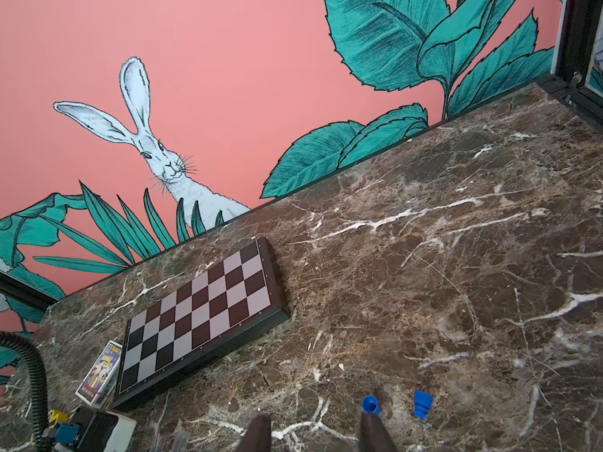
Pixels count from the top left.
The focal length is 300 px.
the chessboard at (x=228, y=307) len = 280 mm
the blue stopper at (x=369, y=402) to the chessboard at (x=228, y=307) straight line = 230 mm
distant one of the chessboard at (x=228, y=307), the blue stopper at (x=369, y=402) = the chessboard
